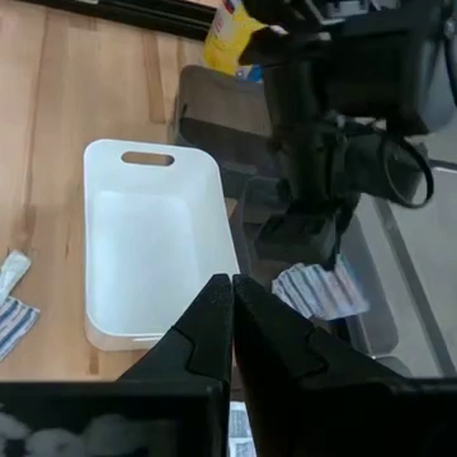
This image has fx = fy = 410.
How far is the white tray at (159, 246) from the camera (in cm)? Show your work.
Real size ≈ 15.5 cm
Edges: (86, 245), (232, 244)
Size in pixels = √((232 - 86)² + (245 - 244)²) = 146 px
Distance = focal length · real size / size in pixels = 410 · 15.5 / 146 = 43.5 cm
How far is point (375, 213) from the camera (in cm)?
193.9
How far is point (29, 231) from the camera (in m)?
0.421
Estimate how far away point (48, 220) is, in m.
0.434
